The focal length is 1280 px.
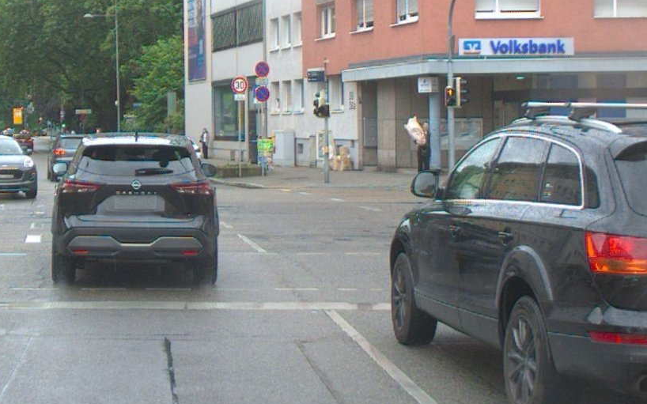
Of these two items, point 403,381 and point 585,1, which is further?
point 585,1

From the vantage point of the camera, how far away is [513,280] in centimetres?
779

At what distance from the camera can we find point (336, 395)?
8.09 m

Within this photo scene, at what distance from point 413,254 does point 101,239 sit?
3.70 m

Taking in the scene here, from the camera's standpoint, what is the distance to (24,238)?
785 inches

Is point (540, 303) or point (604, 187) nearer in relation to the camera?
point (604, 187)

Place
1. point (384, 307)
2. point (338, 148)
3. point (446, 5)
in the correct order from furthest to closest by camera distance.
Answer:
point (338, 148)
point (446, 5)
point (384, 307)

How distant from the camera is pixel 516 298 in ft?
25.6

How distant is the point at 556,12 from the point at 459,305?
35.2 metres

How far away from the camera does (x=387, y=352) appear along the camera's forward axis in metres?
9.97

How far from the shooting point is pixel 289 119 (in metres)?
56.6

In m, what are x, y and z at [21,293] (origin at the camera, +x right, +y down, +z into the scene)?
(-3.06, 0.90, 12.80)

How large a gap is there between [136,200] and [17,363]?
410 centimetres

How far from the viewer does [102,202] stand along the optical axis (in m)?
12.8

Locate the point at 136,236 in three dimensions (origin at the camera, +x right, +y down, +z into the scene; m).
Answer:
(-1.88, 0.34, 12.80)

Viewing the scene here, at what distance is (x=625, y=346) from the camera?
21.3ft

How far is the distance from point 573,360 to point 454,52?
3598 cm

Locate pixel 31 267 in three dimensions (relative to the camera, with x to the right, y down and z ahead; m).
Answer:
(-3.58, 0.77, 15.43)

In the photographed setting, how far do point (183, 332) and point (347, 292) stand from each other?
3.27 meters

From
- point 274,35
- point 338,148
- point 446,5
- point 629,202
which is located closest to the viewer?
point 629,202

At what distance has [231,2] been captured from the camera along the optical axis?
214ft

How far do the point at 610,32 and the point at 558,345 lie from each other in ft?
122

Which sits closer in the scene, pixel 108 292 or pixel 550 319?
pixel 550 319
